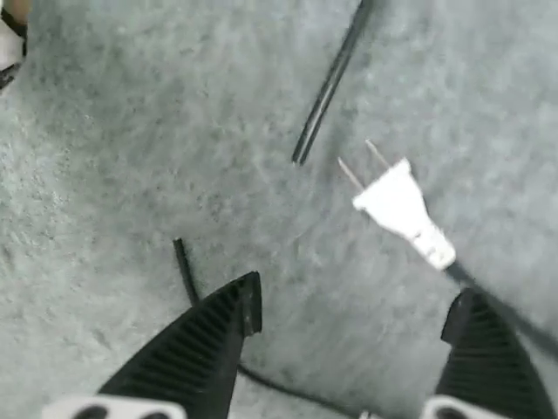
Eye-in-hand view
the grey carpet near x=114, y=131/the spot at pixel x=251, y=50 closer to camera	The spot at pixel x=251, y=50.
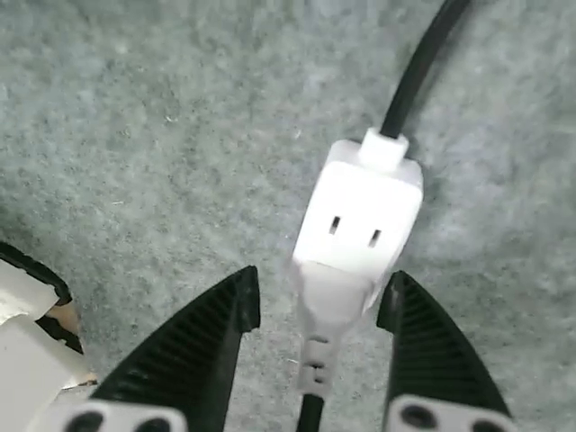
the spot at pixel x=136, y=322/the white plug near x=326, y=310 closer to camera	The white plug near x=326, y=310.
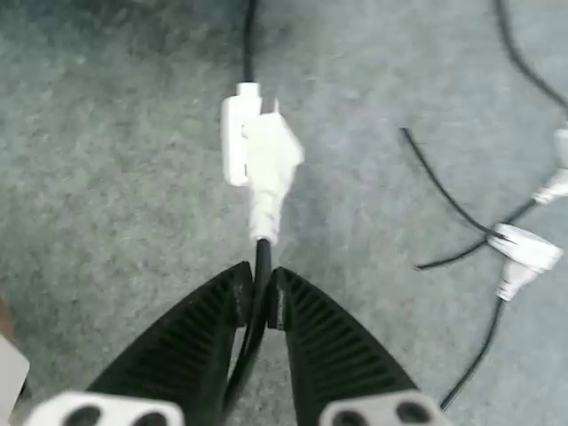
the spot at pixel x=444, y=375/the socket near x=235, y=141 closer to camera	The socket near x=235, y=141.
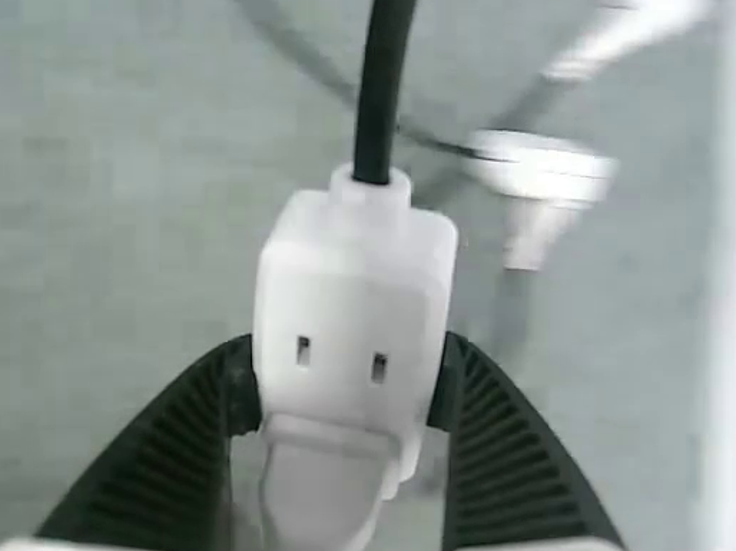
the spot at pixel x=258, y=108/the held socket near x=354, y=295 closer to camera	The held socket near x=354, y=295.
